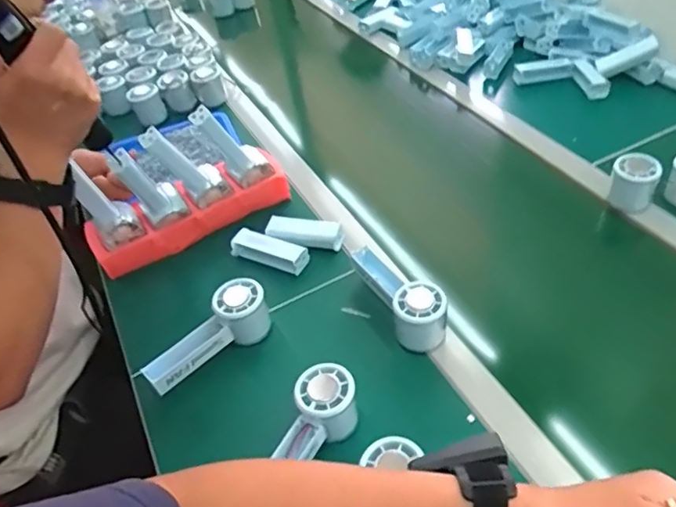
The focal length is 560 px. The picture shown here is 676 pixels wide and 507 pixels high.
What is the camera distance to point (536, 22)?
107.9 cm

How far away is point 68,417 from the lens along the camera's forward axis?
733 mm

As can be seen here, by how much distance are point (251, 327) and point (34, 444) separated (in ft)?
1.080

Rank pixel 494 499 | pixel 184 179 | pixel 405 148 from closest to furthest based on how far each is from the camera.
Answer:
pixel 494 499 < pixel 184 179 < pixel 405 148

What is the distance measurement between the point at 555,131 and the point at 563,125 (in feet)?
0.056

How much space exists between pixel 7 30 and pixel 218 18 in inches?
43.72

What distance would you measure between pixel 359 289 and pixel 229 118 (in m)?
0.500

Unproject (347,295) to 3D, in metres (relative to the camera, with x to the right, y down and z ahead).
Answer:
(0.013, 0.054, 0.714)

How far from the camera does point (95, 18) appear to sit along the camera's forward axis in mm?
1345

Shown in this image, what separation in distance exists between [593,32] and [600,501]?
0.955 meters

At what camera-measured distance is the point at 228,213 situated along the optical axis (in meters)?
0.812

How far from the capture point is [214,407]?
703 mm

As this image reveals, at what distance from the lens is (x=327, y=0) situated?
1.627 metres

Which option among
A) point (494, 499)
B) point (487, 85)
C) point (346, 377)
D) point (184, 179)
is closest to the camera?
point (494, 499)

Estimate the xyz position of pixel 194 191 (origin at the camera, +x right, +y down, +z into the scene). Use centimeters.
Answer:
(-20.1, -8.8, 79.7)

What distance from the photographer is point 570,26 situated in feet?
3.383

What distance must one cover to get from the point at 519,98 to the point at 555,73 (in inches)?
3.01

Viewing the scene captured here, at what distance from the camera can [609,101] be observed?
3.271 ft

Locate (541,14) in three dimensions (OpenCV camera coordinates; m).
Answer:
(0.401, -0.471, 1.071)

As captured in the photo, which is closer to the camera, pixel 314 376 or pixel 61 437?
pixel 314 376

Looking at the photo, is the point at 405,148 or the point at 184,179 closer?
the point at 184,179

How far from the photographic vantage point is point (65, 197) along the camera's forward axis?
573mm

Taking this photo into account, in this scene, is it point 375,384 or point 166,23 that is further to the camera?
point 166,23
